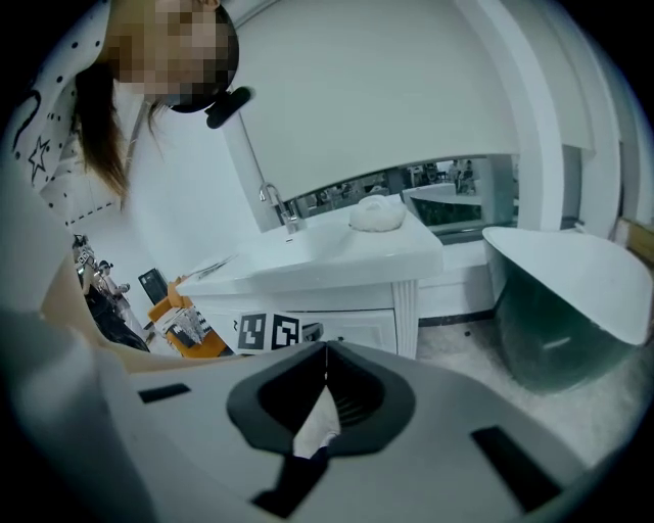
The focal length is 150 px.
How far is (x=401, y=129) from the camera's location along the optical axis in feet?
1.840

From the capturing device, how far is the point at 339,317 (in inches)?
13.40

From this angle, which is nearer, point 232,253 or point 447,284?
point 447,284

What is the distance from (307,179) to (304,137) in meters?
0.236

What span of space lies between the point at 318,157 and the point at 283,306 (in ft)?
2.542

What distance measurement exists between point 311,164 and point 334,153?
0.478 feet

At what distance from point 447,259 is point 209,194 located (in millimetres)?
1505

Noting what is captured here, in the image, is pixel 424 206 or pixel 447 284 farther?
pixel 424 206

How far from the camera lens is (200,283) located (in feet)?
1.408

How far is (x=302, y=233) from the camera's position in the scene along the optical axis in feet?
2.296

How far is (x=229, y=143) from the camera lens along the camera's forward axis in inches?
25.88

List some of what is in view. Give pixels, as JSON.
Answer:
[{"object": "tap", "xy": [278, 207]}, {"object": "white tub", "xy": [572, 297]}]

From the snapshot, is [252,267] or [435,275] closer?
[435,275]

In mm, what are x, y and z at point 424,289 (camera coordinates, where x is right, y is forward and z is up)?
(517, 751, -145)

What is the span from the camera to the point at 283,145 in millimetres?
745

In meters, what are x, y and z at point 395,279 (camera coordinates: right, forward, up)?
(0.101, 0.220, -0.025)

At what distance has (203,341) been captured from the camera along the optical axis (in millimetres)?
851

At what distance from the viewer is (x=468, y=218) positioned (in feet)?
3.481
